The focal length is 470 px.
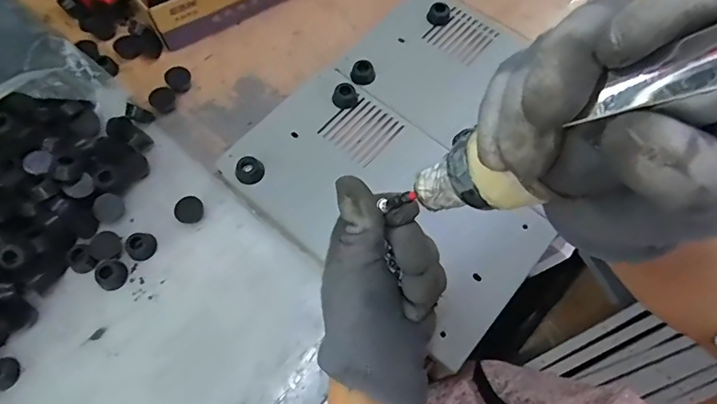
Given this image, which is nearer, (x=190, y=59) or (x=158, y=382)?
(x=158, y=382)

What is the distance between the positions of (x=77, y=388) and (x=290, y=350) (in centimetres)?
16.8

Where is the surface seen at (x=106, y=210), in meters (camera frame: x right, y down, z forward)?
(-0.223, 0.007, 0.412)

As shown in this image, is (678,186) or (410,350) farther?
(410,350)

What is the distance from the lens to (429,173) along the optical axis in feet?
0.788

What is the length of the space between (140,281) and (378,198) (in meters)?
0.236

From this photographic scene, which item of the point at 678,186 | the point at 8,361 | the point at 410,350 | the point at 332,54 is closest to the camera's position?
the point at 678,186

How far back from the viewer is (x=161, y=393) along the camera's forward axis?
0.365 metres

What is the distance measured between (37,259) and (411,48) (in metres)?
0.387

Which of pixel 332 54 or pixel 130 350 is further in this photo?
pixel 332 54

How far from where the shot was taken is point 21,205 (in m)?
0.382

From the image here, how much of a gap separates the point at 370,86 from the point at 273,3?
0.156m

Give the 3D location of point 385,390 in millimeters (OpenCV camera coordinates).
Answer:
(15, 106, 260)

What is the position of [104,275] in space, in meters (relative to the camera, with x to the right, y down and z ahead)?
(-0.213, 0.061, 0.391)

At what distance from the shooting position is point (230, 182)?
0.419 meters

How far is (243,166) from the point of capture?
1.356 ft

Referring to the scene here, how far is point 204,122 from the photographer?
0.458 m

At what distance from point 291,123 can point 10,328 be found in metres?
0.286

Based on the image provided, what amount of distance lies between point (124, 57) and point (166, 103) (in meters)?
0.075

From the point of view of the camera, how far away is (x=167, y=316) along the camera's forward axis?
0.387 m

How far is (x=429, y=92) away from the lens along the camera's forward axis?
457 mm

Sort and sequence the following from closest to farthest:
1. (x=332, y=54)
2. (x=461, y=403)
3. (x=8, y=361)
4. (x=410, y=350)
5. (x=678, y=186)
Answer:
(x=678, y=186) → (x=410, y=350) → (x=8, y=361) → (x=461, y=403) → (x=332, y=54)

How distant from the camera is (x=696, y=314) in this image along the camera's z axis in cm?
29.2
